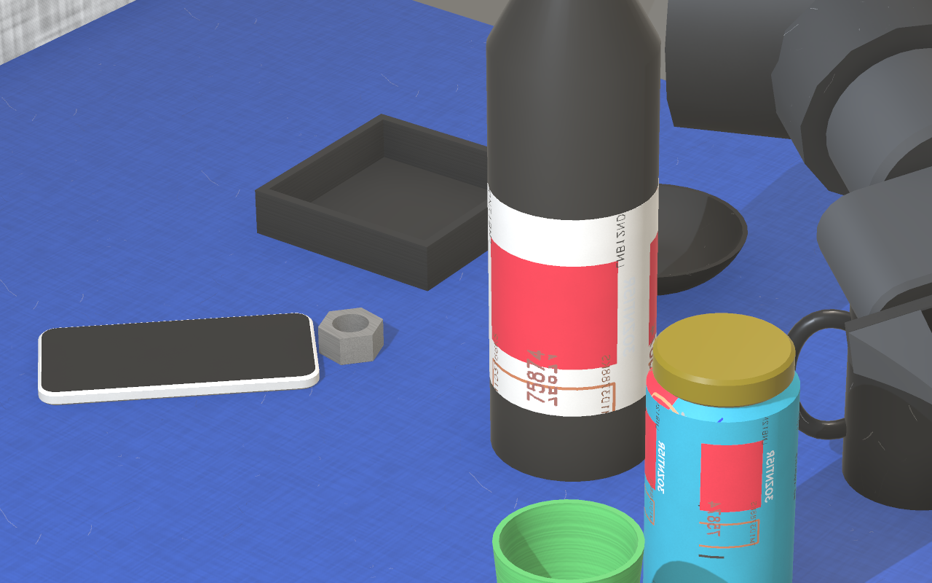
<question>Looking at the nut, how wide is it?
(A) 4 cm
(B) 6 cm</question>
<answer>(A) 4 cm</answer>
<question>Now determine: the jar or the phone, which is farther from the camera?
(A) the jar
(B) the phone</question>
<answer>(B) the phone</answer>
<question>Report the depth value at the tray.
(A) 204 cm
(B) 545 cm
(C) 124 cm
(D) 333 cm</question>
<answer>(A) 204 cm</answer>
